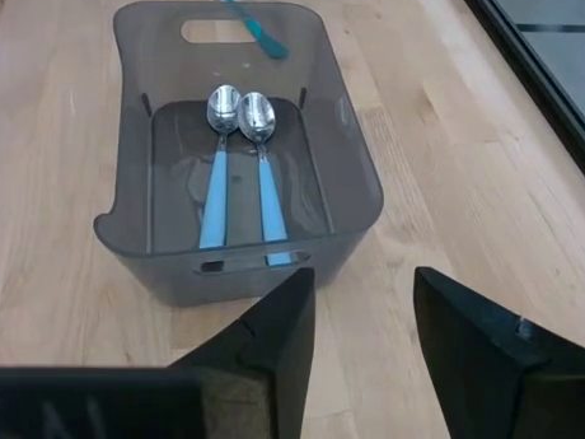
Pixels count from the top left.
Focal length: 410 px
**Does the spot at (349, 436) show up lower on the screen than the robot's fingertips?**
Yes.

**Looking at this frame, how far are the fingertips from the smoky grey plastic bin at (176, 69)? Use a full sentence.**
Measured from the fingertips, the smoky grey plastic bin at (176, 69) is 27.1 centimetres away.

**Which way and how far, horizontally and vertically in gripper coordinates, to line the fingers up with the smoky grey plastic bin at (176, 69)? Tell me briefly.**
Move the gripper 12.5 centimetres left and 4.8 centimetres up.

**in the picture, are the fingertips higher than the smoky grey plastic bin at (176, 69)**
No.

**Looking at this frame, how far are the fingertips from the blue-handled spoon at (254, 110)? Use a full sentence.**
Measured from the fingertips, the blue-handled spoon at (254, 110) is 23.8 centimetres away.

